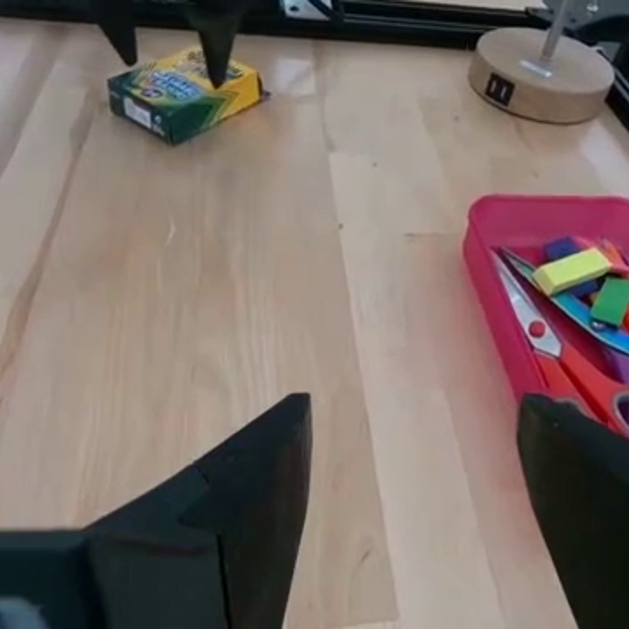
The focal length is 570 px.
If the gripper pushed the green eraser near 619,289 sideways away from itself, which way would the green eraser near 619,289 slide, left or right, from the camera's view?
=> Right
Would nudging the yellow eraser near 587,264 a little to the right in the camera's view make the gap between the yellow eraser near 587,264 and the gripper smaller or larger?
=> Larger
With x increasing rightward, is the step dx from the image centre to the green eraser near 619,289 positive?
=> Yes
